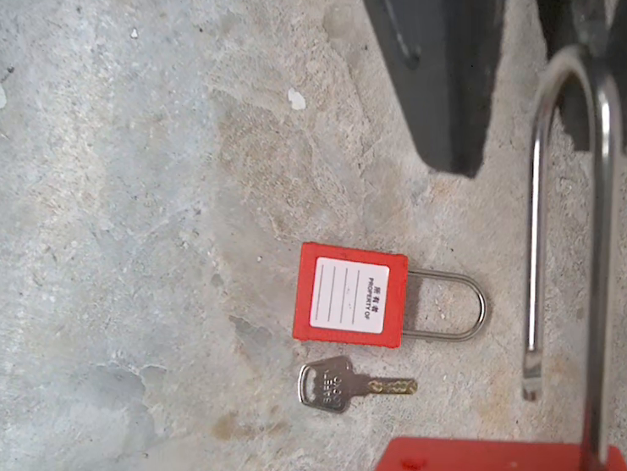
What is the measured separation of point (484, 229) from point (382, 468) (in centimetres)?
20.9

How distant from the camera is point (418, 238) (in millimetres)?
271

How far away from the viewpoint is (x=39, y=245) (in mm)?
268

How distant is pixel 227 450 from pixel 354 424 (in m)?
0.05

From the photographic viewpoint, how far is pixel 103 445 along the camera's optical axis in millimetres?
261

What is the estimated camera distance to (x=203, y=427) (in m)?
0.26

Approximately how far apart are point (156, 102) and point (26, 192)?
59mm

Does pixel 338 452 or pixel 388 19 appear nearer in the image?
pixel 388 19

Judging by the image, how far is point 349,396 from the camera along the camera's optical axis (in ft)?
0.86

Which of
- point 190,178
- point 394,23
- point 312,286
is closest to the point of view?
point 394,23

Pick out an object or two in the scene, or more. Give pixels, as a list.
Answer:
- slick steel shackle (596, 273)

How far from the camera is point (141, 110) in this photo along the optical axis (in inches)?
10.78

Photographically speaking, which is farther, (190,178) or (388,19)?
(190,178)

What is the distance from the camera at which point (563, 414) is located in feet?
0.87

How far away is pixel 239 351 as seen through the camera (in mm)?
265

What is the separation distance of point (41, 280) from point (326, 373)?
4.55 inches

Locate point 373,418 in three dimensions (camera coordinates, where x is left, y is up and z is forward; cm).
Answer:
(-2.8, -8.0, 26.3)

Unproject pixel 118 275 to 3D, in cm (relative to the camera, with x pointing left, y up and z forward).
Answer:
(7.4, -1.7, 26.7)
